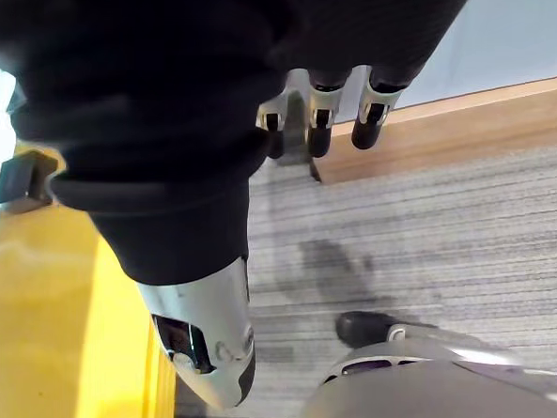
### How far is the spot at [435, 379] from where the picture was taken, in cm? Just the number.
16.3

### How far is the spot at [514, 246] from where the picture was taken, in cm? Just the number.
50.1

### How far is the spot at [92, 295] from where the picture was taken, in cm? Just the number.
47.4

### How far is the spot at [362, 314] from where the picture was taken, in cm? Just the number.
53.8

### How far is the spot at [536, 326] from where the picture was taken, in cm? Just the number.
45.9

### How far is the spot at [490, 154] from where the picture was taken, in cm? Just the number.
55.3

